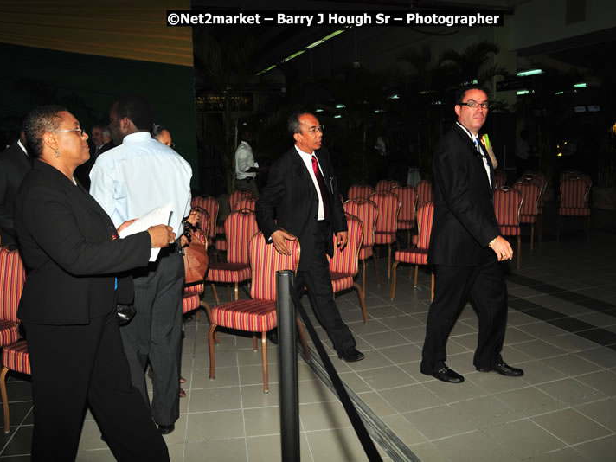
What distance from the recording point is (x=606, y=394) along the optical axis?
3.28 metres

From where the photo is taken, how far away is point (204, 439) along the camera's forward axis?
112 inches

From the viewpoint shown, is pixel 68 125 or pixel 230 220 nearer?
pixel 68 125

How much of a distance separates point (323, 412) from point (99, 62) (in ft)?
23.1

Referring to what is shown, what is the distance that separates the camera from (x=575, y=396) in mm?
3259

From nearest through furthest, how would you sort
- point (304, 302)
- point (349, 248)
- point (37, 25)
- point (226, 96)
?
point (349, 248)
point (304, 302)
point (37, 25)
point (226, 96)

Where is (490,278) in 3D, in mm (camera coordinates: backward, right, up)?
(-3342, 1156, -298)

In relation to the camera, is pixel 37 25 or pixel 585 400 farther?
pixel 37 25

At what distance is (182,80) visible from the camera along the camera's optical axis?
27.8 ft

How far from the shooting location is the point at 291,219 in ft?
11.8

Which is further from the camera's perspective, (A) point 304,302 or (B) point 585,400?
(A) point 304,302

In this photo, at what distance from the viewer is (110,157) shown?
254 cm

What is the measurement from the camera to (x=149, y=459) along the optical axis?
7.13ft

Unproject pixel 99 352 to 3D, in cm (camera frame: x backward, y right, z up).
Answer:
(-207, -82, -48)

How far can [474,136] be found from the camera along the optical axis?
3.25 metres

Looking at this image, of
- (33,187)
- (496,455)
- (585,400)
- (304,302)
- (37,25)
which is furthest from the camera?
(37,25)

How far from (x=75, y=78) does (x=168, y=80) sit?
139 centimetres

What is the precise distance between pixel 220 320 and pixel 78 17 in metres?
6.56

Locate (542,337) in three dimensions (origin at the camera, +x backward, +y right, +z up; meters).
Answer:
(-4.24, 1.88, -0.86)

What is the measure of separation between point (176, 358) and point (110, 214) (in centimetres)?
84

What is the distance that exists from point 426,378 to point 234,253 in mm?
2261

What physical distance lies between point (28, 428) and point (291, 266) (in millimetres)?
1813

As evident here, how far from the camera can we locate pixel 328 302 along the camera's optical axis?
12.1 ft
